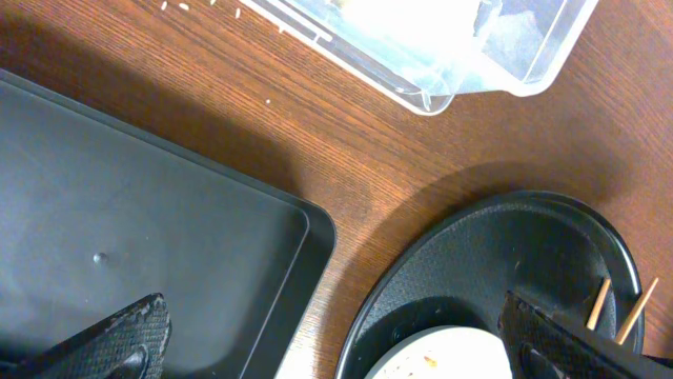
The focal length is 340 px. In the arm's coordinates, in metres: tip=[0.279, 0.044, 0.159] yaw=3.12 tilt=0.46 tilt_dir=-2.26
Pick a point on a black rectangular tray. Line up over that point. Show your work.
Black rectangular tray: pixel (127, 212)
Where the gripper would land: (270, 212)
Error right in the image ≈ -0.095 m
Error up in the image ≈ 0.004 m
Image right, in the arm's axes = (cos(yaw), sin(yaw)) = (cos(3.12), sin(3.12)) = (-1.000, 0.022)
Image up, in the arm's axes = (-sin(yaw), cos(yaw)) = (-0.022, -1.000)
Move = error right × image right + error up × image up = -0.095 × (-1.000, 0.022) + 0.004 × (-0.022, -1.000) = (0.095, -0.006) m
Target = tip + move = (0.279, 0.044) + (0.095, -0.006) = (0.374, 0.038) m
Length of the move = √(0.095² + (-0.006)²) = 0.095 m
Lined up already (within 0.02 m)? 0.095 ≥ 0.02, so no
